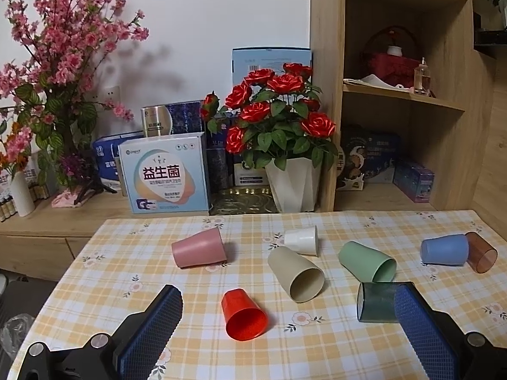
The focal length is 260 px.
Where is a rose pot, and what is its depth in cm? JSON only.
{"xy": [289, 178], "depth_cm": 69.7}
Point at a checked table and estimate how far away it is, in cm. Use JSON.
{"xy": [310, 375], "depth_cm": 31.6}
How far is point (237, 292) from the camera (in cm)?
39.9
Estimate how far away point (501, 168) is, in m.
0.619
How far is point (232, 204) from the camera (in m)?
0.841
